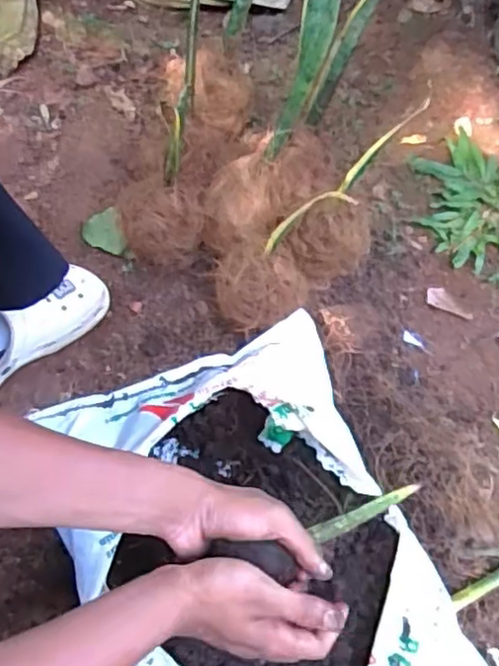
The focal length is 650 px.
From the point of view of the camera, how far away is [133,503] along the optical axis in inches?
18.25

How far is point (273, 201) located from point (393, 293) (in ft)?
0.658

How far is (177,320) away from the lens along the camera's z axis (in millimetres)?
783

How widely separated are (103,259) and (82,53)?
305 mm

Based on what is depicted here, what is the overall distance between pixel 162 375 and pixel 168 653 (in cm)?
28.6

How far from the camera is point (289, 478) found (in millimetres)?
707

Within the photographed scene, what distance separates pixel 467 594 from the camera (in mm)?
697

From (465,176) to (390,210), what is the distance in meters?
0.123

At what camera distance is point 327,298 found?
82.4 centimetres

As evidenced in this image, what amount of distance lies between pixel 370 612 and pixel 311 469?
0.150m

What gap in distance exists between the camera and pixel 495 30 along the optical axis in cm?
97.3

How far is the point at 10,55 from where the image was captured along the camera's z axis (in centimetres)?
85.6

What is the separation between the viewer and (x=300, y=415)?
0.691 m

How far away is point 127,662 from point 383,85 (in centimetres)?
82.7

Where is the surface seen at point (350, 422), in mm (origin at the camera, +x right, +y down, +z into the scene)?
(111, 101, 748)

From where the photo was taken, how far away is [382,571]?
2.250 ft

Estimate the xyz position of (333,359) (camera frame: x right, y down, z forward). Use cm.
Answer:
(9.7, 3.1, 78.4)

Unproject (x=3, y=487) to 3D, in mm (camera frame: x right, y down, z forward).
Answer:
(-156, 97, 402)
